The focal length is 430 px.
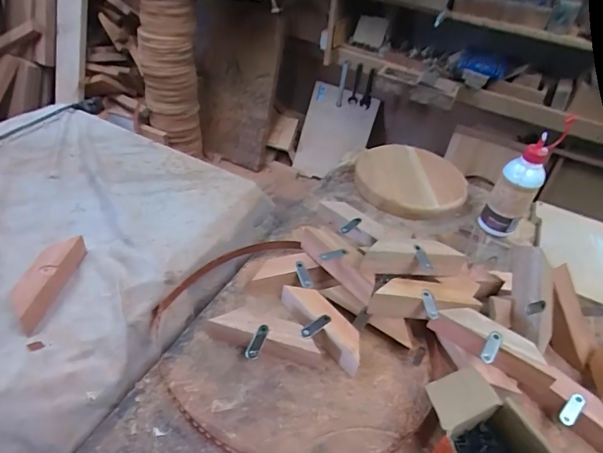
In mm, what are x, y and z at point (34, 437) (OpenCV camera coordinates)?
(-304, 240, 485)

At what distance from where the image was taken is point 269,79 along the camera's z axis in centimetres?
197.3

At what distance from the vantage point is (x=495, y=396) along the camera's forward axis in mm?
514

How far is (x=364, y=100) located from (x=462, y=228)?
46.57 inches

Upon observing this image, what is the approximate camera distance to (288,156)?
2.225m

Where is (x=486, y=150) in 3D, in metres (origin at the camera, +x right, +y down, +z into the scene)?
(0.783, -0.323, 1.804)

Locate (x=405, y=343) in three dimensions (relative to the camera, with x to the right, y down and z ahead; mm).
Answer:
(151, 170, 622)

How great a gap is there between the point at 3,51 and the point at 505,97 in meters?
2.124

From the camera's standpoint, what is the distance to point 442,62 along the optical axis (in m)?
1.660

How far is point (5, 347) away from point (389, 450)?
48.6cm

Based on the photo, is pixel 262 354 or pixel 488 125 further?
pixel 488 125

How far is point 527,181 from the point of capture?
30.14 inches

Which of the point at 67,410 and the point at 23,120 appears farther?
the point at 23,120

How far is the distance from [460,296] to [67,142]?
0.823m

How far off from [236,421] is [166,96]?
65.89 inches

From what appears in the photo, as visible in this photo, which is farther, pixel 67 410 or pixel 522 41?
pixel 522 41

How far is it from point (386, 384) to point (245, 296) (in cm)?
24.7

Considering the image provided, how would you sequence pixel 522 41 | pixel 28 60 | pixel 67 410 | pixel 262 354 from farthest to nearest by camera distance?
pixel 28 60 → pixel 522 41 → pixel 262 354 → pixel 67 410

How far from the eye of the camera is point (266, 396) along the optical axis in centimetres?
55.9

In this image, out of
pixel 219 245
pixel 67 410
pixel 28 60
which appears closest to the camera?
pixel 67 410

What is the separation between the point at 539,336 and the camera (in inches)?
23.16

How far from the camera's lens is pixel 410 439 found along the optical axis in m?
0.536

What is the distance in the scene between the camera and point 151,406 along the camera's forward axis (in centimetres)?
53.7
